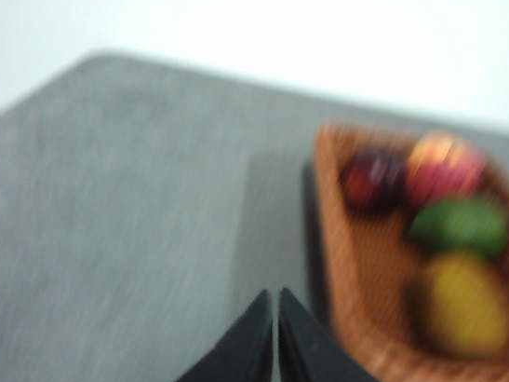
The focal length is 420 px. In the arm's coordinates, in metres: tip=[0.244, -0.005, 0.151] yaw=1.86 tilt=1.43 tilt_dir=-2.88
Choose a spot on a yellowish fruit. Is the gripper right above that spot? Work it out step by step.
Yellowish fruit: at (465, 304)
Spot straight below the gripper: below the picture
Offset right in the picture ~ 0.138 m
Offset up in the picture ~ 0.112 m
Picture right, in the arm's axes = (cos(yaw), sin(yaw)) = (cos(1.86), sin(1.86)) = (-0.285, 0.958)
Picture up, in the arm's axes = (-sin(yaw), cos(yaw)) = (-0.958, -0.285)
Move = offset right * picture right + offset up * picture up = 0.138 * (-0.285, 0.958) + 0.112 * (-0.958, -0.285) = (-0.147, 0.100) m
Goal = tip + move = (0.244, -0.005) + (-0.147, 0.100) = (0.097, 0.095) m
Length of the move = sqrt((-0.147)**2 + 0.100**2) = 0.178 m
Lined up (within 0.02 m)? 0.178 >= 0.02, so no
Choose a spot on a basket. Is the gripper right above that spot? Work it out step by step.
Basket: at (381, 366)
Spot straight below the gripper: below the picture
Offset right in the picture ~ 0.065 m
Offset up in the picture ~ 0.050 m
Picture right, in the arm's axes = (cos(yaw), sin(yaw)) = (cos(1.86), sin(1.86)) = (-0.285, 0.958)
Picture up, in the arm's axes = (-sin(yaw), cos(yaw)) = (-0.958, -0.285)
Move = offset right * picture right + offset up * picture up = 0.065 * (-0.285, 0.958) + 0.050 * (-0.958, -0.285) = (-0.066, 0.048) m
Goal = tip + move = (0.244, -0.005) + (-0.066, 0.048) = (0.178, 0.043) m
Length of the move = sqrt((-0.066)**2 + 0.048**2) = 0.082 m
Lined up (within 0.02 m)? 0.082 >= 0.02, so no
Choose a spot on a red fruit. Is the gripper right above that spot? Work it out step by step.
Red fruit: at (446, 168)
Spot straight below the gripper: below the picture
Offset right in the picture ~ 0.165 m
Offset up in the picture ~ 0.257 m
Picture right, in the arm's axes = (cos(yaw), sin(yaw)) = (cos(1.86), sin(1.86)) = (-0.285, 0.958)
Picture up, in the arm's axes = (-sin(yaw), cos(yaw)) = (-0.958, -0.285)
Move = offset right * picture right + offset up * picture up = 0.165 * (-0.285, 0.958) + 0.257 * (-0.958, -0.285) = (-0.293, 0.085) m
Goal = tip + move = (0.244, -0.005) + (-0.293, 0.085) = (-0.049, 0.080) m
Length of the move = sqrt((-0.293)**2 + 0.085**2) = 0.305 m
Lined up (within 0.02 m)? 0.305 >= 0.02, so no
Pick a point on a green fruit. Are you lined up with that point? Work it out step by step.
Green fruit: at (459, 225)
Spot straight below the gripper: below the picture
Offset right in the picture ~ 0.163 m
Offset up in the picture ~ 0.199 m
Picture right, in the arm's axes = (cos(yaw), sin(yaw)) = (cos(1.86), sin(1.86)) = (-0.285, 0.958)
Picture up, in the arm's axes = (-sin(yaw), cos(yaw)) = (-0.958, -0.285)
Move = offset right * picture right + offset up * picture up = 0.163 * (-0.285, 0.958) + 0.199 * (-0.958, -0.285) = (-0.237, 0.099) m
Goal = tip + move = (0.244, -0.005) + (-0.237, 0.099) = (0.007, 0.094) m
Length of the move = sqrt((-0.237)**2 + 0.099**2) = 0.257 m
Lined up (within 0.02 m)? 0.257 >= 0.02, so no
